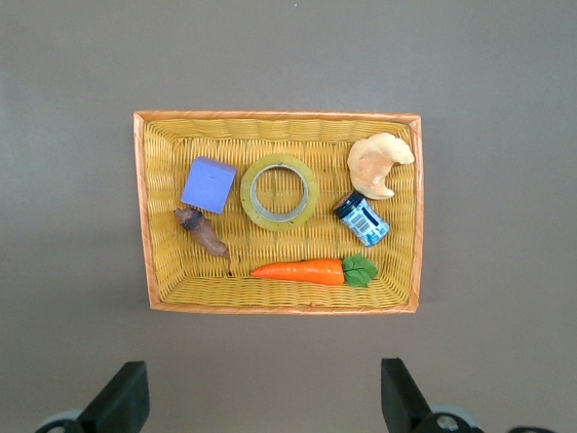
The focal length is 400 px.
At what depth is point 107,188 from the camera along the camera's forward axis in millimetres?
620

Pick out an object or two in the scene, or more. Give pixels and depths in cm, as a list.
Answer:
- tape (280, 191): 61.4 cm

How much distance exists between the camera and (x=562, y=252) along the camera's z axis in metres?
0.630

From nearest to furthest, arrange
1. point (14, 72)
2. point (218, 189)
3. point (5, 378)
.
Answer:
point (218, 189) < point (14, 72) < point (5, 378)

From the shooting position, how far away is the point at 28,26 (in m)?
0.589

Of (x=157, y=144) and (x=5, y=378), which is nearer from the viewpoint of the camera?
(x=157, y=144)

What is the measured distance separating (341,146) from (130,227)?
0.352 meters

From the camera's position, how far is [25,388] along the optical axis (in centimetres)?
66.2

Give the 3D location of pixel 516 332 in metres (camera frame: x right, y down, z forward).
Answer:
(0.379, 0.194, 0.649)

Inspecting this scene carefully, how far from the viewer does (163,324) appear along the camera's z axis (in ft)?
2.127

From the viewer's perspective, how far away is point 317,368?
0.658 metres

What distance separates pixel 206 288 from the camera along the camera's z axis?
1.994 ft

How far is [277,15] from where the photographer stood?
1.919 ft

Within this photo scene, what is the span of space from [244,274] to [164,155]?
0.218 meters

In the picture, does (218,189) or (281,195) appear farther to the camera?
(281,195)

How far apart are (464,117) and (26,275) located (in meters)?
0.735

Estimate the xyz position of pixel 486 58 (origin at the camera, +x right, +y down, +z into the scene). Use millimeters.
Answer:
(296, -236, 591)

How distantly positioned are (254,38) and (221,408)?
1.964 ft
